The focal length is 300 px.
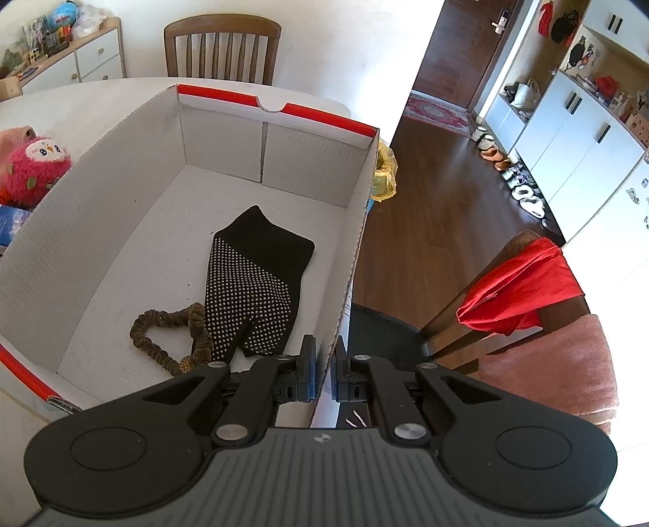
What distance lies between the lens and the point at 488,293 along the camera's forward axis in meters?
0.400

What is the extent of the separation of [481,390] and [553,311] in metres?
0.365

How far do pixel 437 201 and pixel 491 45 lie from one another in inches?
73.73

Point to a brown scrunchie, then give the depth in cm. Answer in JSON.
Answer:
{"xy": [175, 337], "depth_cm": 20.9}

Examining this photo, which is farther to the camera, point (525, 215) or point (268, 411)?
point (525, 215)

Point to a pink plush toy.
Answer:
[37, 166]

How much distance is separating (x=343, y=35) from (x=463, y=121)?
1.876 meters

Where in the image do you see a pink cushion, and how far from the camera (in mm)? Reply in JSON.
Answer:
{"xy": [560, 365], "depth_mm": 270}

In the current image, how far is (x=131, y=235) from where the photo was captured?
248mm

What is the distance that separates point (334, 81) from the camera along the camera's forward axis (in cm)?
103.2

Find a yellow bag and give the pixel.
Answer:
(383,174)

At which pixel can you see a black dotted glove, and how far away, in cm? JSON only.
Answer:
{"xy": [256, 284], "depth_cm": 24.0}

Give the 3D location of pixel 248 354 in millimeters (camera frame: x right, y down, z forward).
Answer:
(-55, 61, 212)

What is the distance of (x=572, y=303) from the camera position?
291mm

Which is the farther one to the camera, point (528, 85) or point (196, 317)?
point (528, 85)

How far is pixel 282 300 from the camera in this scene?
9.39 inches

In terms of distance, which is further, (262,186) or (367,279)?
(367,279)

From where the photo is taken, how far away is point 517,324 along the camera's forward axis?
1.231 ft

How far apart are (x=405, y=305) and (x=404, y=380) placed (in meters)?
1.090

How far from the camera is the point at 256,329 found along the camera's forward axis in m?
0.219

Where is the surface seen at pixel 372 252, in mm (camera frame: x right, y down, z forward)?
(205, -76, 1240)

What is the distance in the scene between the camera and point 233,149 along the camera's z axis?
28.1 cm
